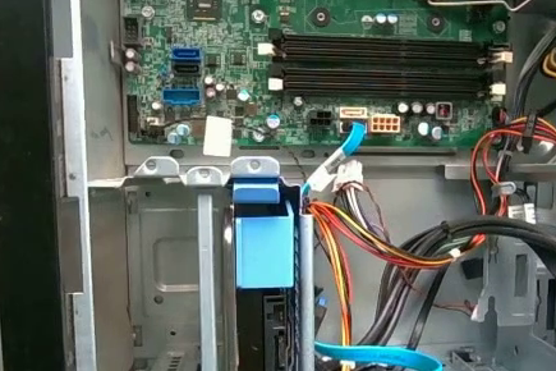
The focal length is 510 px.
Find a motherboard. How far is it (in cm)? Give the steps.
Pixel: (284, 21)
Edges: (123, 26), (506, 26)
Apparent span = 506 - 123 = 383 px
True span ≈ 24.3 cm
Depth = focal length · true span / apparent span = 510 · 24.3 / 383 = 32.4 cm
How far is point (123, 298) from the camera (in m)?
0.310
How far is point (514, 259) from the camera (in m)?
0.307
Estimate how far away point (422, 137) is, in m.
0.336
